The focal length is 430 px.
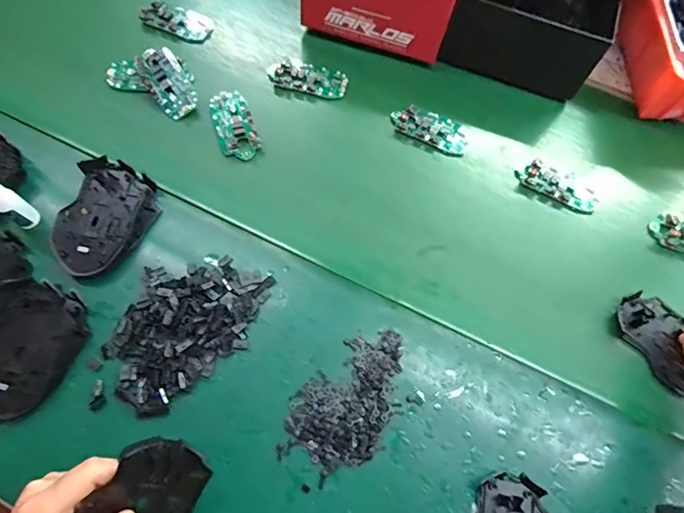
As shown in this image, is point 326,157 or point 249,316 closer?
point 249,316

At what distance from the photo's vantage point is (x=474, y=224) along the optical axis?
48.7cm

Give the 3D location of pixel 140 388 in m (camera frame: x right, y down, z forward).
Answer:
(-0.179, 0.117, 0.385)

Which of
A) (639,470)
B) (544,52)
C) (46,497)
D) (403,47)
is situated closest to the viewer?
(46,497)

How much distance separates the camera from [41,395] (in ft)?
1.252

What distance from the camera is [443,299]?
0.443m

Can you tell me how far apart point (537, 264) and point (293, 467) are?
326 millimetres

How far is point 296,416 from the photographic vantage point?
1.266ft

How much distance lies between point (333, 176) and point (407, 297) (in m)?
0.167

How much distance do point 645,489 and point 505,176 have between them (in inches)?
13.25

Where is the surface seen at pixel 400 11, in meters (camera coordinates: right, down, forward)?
(0.070, -0.293, 0.518)

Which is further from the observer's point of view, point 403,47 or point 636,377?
point 403,47

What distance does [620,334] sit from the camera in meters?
0.437

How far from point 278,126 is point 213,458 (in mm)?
364

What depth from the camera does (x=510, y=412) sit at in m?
0.399

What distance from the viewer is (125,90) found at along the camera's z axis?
0.531 m

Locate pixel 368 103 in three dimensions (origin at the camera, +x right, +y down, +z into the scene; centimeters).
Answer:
(3.3, -19.2, 54.3)

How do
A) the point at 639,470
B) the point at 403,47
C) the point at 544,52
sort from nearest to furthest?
the point at 639,470 < the point at 403,47 < the point at 544,52

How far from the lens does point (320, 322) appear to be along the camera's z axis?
42.5 cm

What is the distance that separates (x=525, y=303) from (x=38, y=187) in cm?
53.1

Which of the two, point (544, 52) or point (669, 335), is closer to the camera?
point (669, 335)

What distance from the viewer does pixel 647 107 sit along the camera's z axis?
541mm

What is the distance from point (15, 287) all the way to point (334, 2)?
0.464 m
